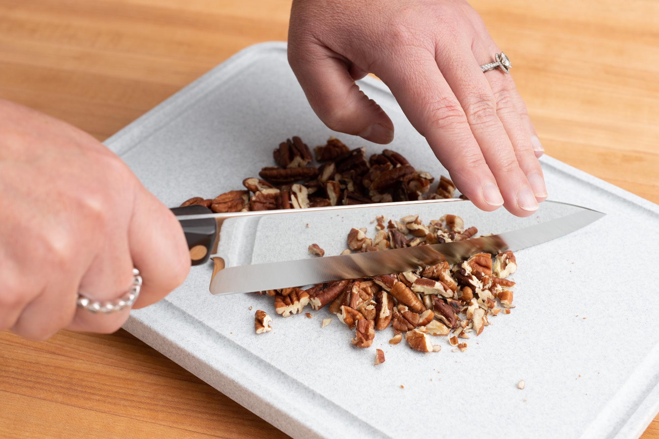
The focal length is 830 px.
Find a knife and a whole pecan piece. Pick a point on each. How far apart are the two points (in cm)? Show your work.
Knife: at (356, 264), depth ≈ 38.2 cm
Whole pecan piece: at (287, 174), depth ≈ 44.0 cm
Difference across the image ≈ 5.7 cm
Depth difference = 44.0 - 38.2 = 5.8 cm
Total distance = √(difference across the image² + depth difference²) = √(5.7² + 5.8²) = 8.1 cm
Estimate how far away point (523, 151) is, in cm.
39.6
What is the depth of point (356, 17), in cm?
40.1
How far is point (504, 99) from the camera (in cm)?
41.3
